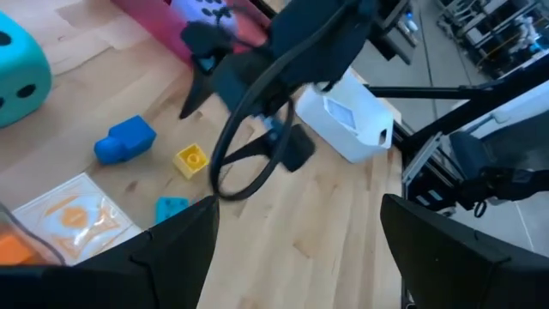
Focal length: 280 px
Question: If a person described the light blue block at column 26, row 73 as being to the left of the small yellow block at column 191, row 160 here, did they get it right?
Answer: Yes.

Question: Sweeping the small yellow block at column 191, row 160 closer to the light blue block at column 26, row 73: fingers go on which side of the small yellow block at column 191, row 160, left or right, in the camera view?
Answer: Right.

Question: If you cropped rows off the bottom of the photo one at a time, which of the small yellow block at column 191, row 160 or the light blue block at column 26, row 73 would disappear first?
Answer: The small yellow block.

